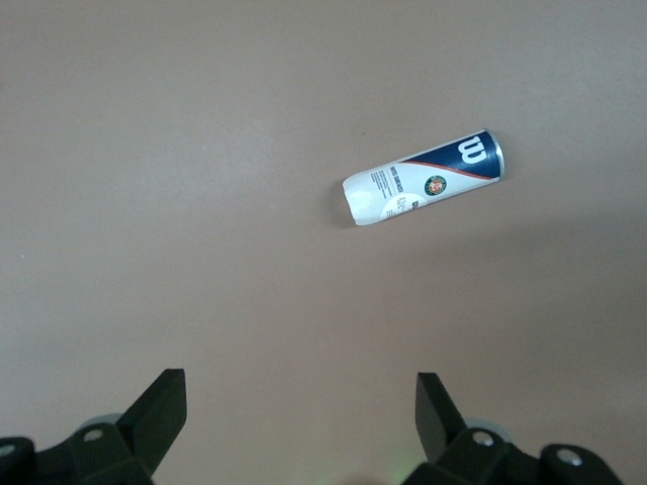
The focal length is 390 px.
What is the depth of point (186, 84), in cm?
58.8
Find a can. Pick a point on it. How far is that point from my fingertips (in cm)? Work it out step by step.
Where the fingertips would meet: pixel (302, 394), depth ≈ 16.4 cm
Can: pixel (466, 164), depth ≈ 51.6 cm
Forward = object depth - fingertip depth = 51.6 - 16.4 = 35.2 cm
Right of the fingertips ≈ 19.5 cm
Down from the fingertips ≈ -17.1 cm
Total distance = sqrt(forward^2 + right^2 + down^2) = sqrt(35.2^2 + 19.5^2 + (-17.1)^2) = 43.7 cm
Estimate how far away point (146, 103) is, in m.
0.598
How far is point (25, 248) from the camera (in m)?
0.656
